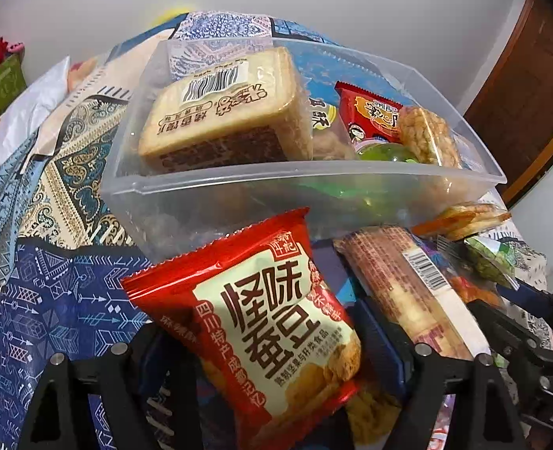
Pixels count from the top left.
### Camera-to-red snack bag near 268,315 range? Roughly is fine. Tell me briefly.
Close to 9cm.

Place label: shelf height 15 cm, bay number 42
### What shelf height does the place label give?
The label gives a shelf height of 15 cm.

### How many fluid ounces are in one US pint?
16 fluid ounces

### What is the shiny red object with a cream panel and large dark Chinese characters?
It is a packaged snack bag.

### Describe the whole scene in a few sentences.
A clear plastic box holding several packaged snacks sits on a patterned, mostly blue cloth. In front of it, black gripper fingers are around a red and cream snack bag, with more wrapped snacks lying to the right. A pale wall and some brown wood are visible in the background.

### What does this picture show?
It shows a robot gripper at a red snack bag in front of a clear box of packaged snacks on a patterned cloth.

